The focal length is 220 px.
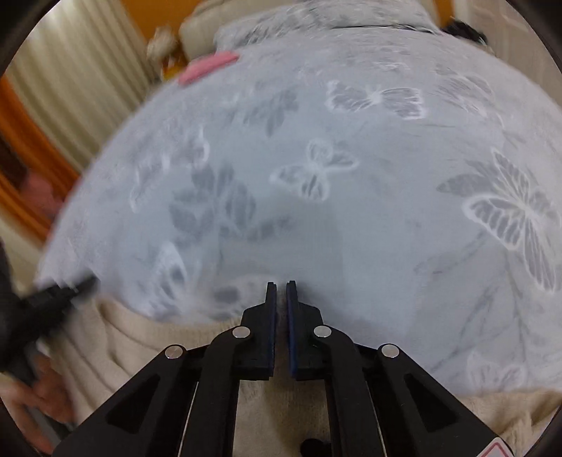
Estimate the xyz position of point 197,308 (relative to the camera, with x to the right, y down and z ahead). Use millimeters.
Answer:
(-53, 46, 126)

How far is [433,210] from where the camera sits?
11.7cm

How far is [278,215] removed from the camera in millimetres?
146

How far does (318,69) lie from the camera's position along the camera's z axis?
0.991ft

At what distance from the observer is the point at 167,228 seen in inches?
6.76

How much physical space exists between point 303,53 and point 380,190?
51.0cm

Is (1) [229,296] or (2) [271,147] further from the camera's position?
(2) [271,147]

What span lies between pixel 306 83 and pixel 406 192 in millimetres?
247

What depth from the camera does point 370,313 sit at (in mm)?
100

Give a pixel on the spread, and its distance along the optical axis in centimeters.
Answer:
(351,211), 13.4 centimeters

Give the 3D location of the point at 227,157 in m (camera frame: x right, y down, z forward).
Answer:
(-0.055, -0.078, 0.202)

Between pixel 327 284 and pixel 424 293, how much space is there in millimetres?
55

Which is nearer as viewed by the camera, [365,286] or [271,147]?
[365,286]

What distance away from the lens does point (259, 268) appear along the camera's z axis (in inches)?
5.12

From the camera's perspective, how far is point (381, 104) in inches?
7.59

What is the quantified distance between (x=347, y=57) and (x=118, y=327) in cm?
54.8

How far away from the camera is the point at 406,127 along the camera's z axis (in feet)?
0.537

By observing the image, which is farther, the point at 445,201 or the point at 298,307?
the point at 445,201
